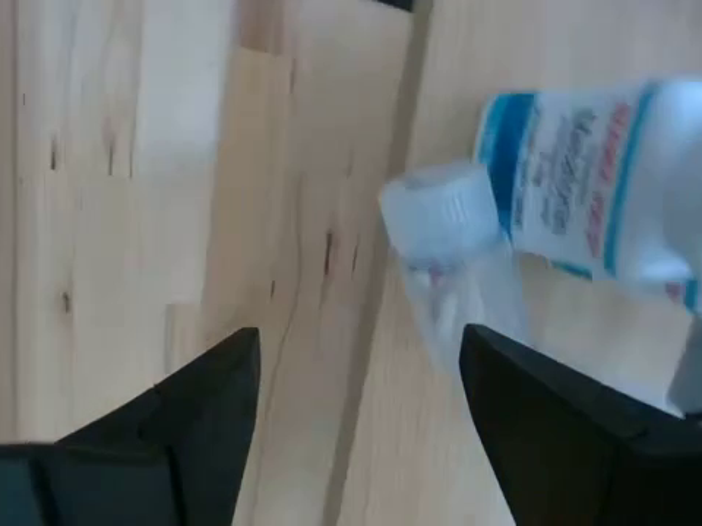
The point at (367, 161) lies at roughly 31.0 cm from the camera.
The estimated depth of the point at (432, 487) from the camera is 20.0 cm.
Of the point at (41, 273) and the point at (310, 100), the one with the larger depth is the point at (310, 100).
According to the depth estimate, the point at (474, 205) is 13.2 cm from the camera.
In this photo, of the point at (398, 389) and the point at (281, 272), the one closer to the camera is the point at (398, 389).
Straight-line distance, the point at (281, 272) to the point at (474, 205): 18.8 cm.
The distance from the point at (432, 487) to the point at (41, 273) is 21.8 cm.
